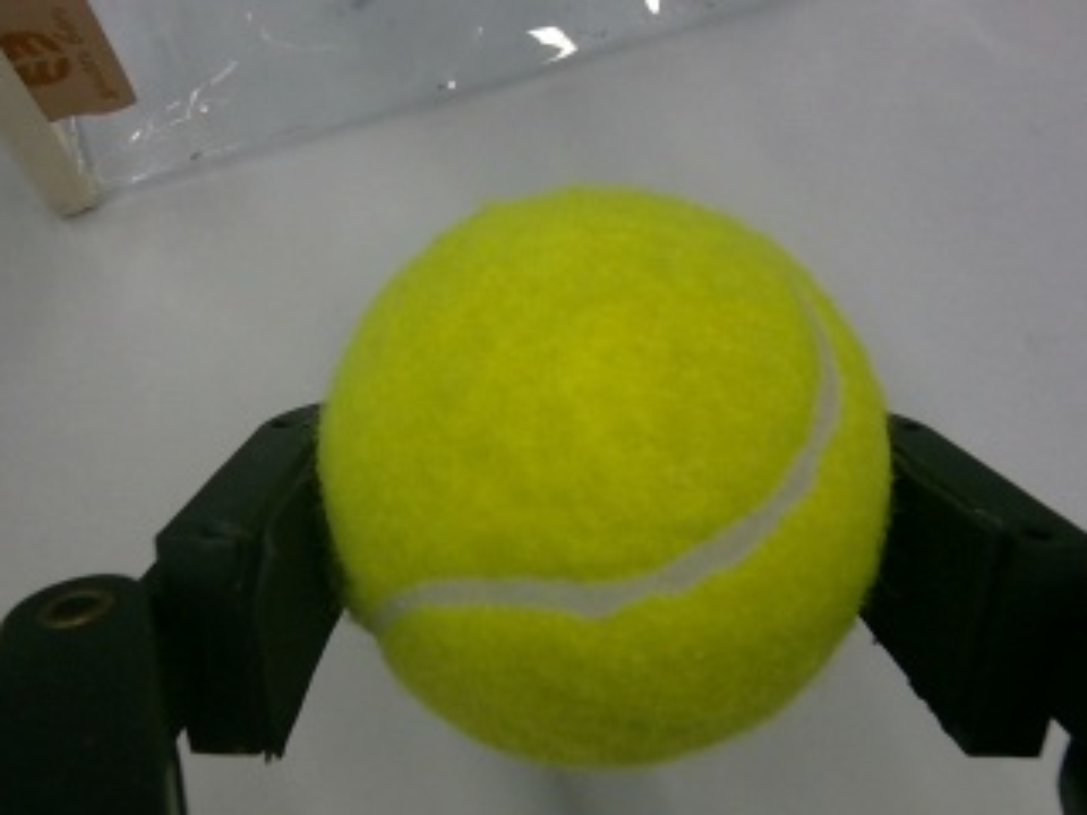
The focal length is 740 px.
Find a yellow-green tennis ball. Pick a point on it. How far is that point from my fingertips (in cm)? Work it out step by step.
Where the fingertips would meet: pixel (583, 449), depth ≈ 11.2 cm
Yellow-green tennis ball: pixel (602, 419), depth ≈ 6.6 cm
Forward = object depth − fingertip depth = 6.6 − 11.2 = -4.6 cm
Right of the fingertips ≈ -0.2 cm
Down from the fingertips ≈ -0.5 cm
Total distance = √(forward² + right² + down²) = √((-4.6)² + (-0.2)² + (-0.5)²) = 4.6 cm
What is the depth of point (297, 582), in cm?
7.6
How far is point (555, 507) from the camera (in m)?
0.065
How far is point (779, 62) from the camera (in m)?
0.202
